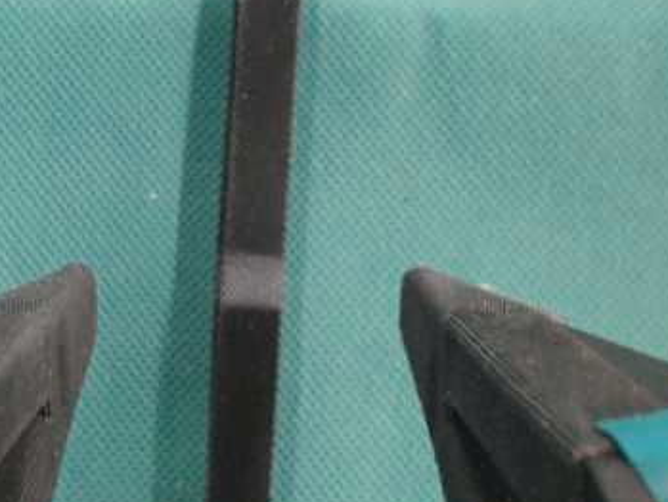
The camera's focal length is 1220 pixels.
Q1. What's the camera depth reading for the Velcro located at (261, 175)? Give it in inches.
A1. 7.7

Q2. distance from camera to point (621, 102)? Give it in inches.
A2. 8.5

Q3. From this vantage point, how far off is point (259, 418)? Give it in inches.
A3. 7.6

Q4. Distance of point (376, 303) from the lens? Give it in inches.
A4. 8.0

